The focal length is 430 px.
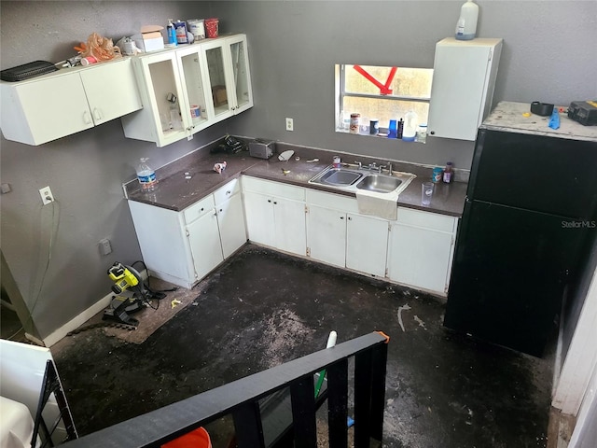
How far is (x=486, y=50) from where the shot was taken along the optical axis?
265cm

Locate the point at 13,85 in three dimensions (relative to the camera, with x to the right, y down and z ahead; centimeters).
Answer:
(-152, -74, 229)

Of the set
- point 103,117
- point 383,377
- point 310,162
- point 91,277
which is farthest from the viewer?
point 310,162

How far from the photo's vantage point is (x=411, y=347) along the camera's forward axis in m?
2.94

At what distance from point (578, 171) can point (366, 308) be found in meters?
1.71

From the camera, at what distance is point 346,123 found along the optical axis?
3.76 metres

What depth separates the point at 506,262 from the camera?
2611 millimetres

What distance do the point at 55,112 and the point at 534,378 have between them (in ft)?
10.9

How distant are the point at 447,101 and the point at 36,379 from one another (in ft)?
9.22

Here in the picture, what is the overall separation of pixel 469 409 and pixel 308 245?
1.83 metres

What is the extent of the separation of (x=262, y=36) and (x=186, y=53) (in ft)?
2.58

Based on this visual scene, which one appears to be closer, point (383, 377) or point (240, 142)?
point (383, 377)

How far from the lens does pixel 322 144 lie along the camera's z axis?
3.89m

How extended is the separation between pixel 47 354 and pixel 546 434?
8.37 ft

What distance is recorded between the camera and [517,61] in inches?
112

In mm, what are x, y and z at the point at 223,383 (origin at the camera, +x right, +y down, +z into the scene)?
(-474, 1004, 2703)

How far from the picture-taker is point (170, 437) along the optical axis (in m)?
0.64

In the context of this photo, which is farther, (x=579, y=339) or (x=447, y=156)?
(x=447, y=156)

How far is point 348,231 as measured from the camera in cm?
352

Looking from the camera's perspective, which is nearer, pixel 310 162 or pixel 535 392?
pixel 535 392

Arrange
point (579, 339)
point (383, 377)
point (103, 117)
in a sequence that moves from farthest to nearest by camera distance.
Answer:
point (103, 117), point (579, 339), point (383, 377)

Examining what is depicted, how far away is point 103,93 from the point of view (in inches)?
108

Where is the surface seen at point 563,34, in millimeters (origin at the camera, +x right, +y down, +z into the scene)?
(1659, -1187, 2678)
